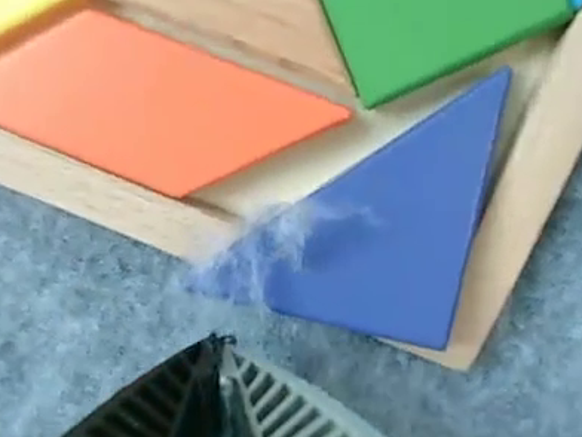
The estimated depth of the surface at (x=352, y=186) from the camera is 0.118 m.
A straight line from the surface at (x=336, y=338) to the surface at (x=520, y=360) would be 0.035 m long.
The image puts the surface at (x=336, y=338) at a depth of 0.133 m.
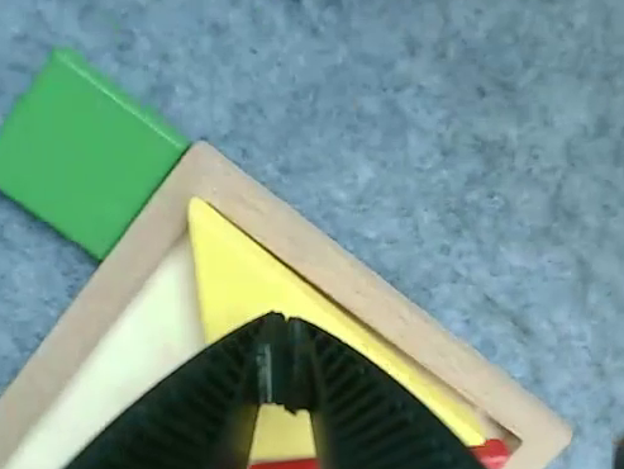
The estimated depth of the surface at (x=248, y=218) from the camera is 0.134 m.
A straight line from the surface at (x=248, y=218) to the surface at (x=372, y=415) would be 0.056 m long.
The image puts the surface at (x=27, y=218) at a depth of 0.143 m.
